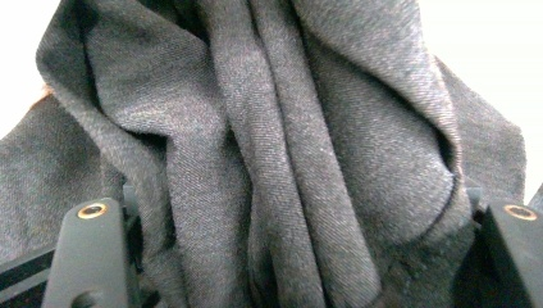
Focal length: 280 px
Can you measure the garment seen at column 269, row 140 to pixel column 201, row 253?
Approx. 0.034 m

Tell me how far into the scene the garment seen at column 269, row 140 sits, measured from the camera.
Approx. 0.070 m

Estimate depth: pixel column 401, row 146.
Approx. 0.066 m

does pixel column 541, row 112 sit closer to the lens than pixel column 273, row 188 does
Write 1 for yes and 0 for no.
0

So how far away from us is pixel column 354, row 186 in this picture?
Approx. 0.070 m

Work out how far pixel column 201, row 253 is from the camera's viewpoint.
Approx. 0.071 m

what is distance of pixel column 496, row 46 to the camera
Approx. 0.221 m

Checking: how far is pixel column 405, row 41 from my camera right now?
Approx. 0.062 m

